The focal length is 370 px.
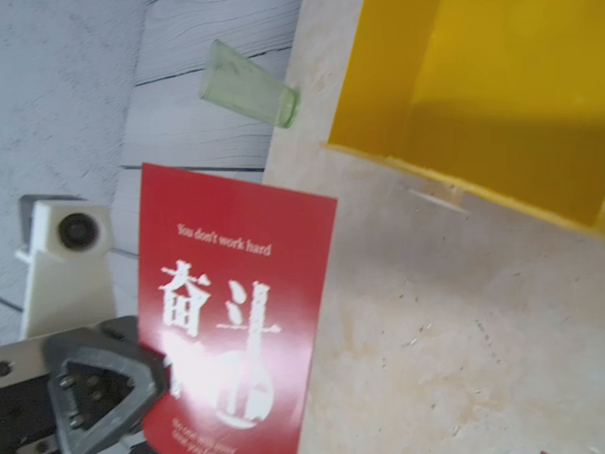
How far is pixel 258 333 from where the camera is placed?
0.524ft

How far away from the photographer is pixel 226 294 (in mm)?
166

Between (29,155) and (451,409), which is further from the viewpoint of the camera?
(29,155)

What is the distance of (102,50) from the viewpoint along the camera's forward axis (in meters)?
0.73

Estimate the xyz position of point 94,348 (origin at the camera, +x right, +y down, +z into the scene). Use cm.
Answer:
(-10.4, 5.9, 20.5)

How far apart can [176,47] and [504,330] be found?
2.325 feet

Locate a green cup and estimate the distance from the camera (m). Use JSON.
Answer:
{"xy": [248, 86], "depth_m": 0.604}

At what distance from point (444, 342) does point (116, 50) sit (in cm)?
73.4

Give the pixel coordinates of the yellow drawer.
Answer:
[524, 58]

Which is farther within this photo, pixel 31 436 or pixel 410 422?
pixel 410 422

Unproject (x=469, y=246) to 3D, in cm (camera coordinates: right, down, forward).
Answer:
(13.3, 1.5, 27.6)

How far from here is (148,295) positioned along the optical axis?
0.628 ft

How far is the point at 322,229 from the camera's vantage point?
0.460 feet

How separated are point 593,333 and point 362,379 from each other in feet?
0.71

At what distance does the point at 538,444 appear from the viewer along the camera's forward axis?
0.655ft

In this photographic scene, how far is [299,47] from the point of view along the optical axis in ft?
2.22

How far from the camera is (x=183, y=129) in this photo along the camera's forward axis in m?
0.74

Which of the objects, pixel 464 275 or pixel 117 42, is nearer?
pixel 464 275

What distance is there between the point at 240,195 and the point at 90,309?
0.14 meters
